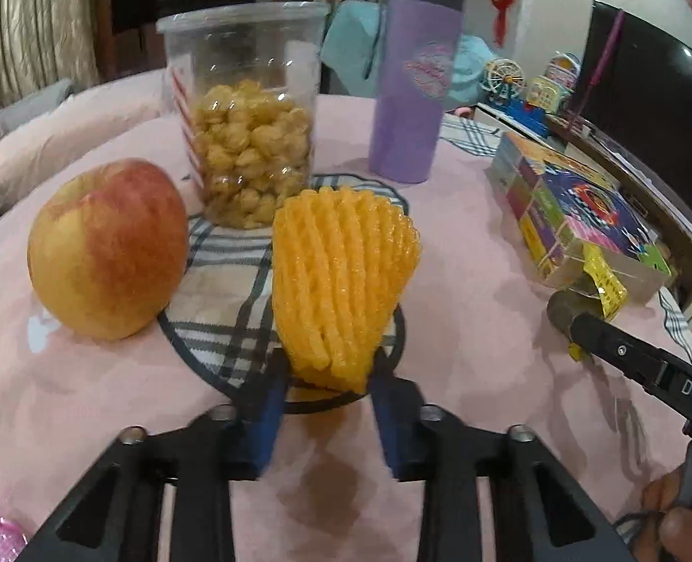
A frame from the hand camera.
(1) How far from the tumbler located at [414, 83] is the table located at [466, 259], in inches?
Solution: 5.5 in
(2) When you look at this photo, can you tell me which of the two, the snack jar located at [245, 129] or the tumbler located at [414, 83], is positioned farther away from the camera that took it?
Solution: The tumbler
(3) depth check: the apple located at [106, 250] vs the table located at [466, 259], which is farther
Solution: The table
(4) Which one is farther, camera-wise: pixel [158, 350] or pixel [445, 234]?
Solution: Pixel [445, 234]
(5) What's the depth to pixel [193, 398], in inches?
Solution: 4.5 in
(6) Work out how far pixel [155, 213] is from the camera's viewpoint. [inches]
Solution: 4.2 in
